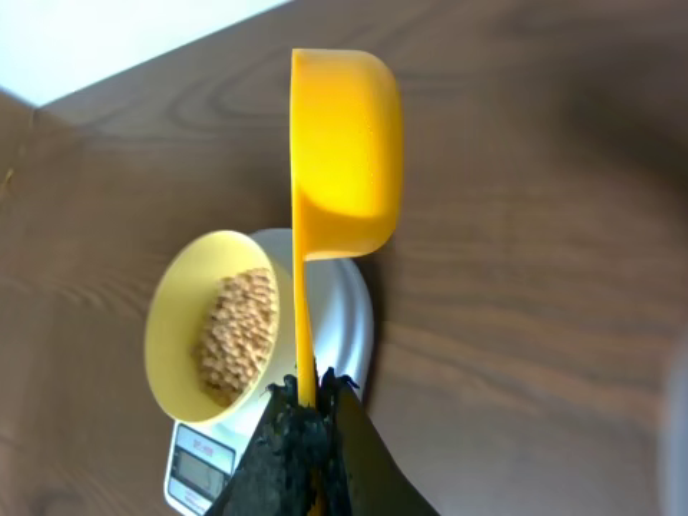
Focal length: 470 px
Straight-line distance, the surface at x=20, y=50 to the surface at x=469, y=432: 806 mm.
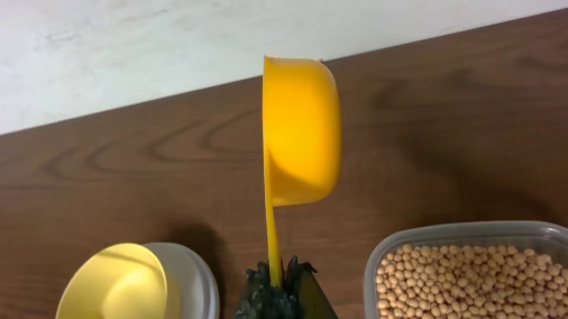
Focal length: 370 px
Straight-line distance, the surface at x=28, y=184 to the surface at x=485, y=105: 667 mm.
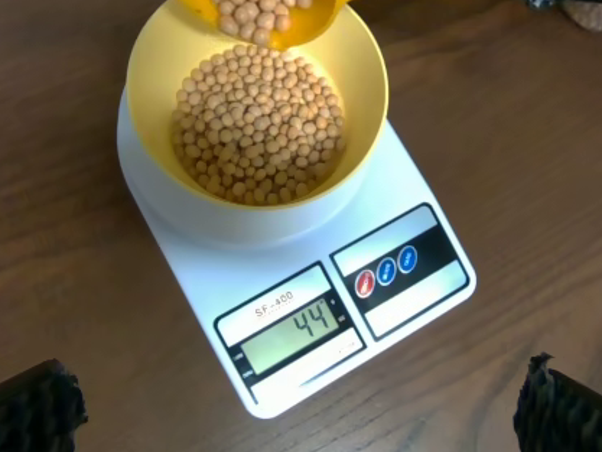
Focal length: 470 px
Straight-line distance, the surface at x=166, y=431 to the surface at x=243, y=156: 155 mm.
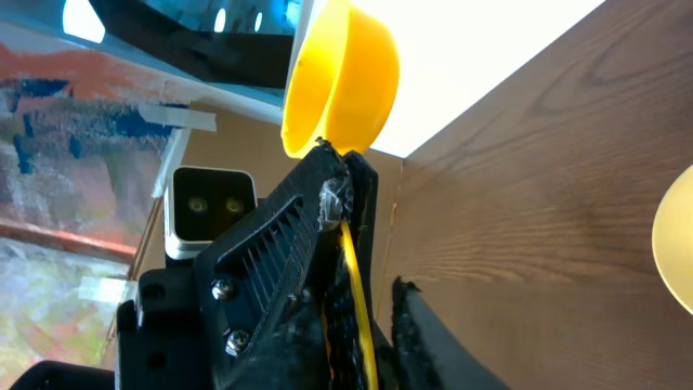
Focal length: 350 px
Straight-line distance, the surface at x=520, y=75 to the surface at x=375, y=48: 549 mm.
